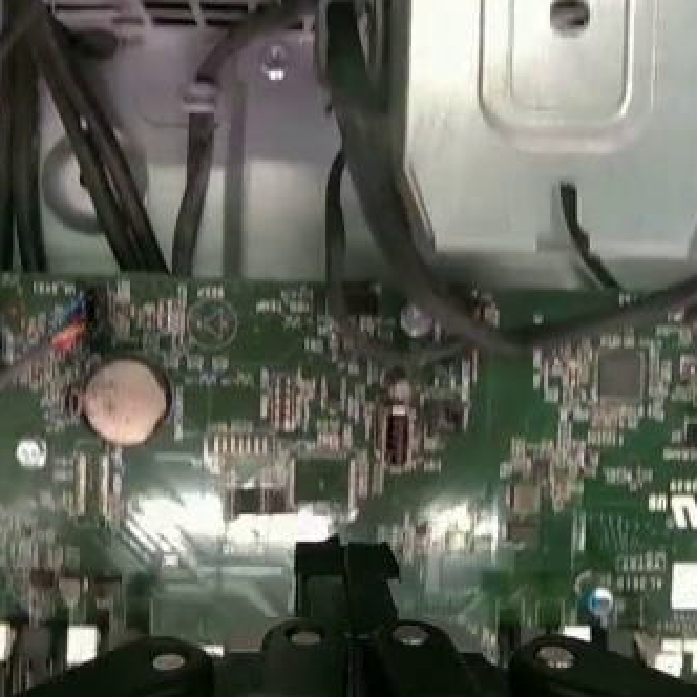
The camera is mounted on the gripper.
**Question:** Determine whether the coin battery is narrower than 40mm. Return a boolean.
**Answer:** true

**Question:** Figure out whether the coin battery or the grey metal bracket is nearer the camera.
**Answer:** grey metal bracket

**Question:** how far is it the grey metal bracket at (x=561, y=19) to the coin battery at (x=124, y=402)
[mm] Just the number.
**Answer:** 132

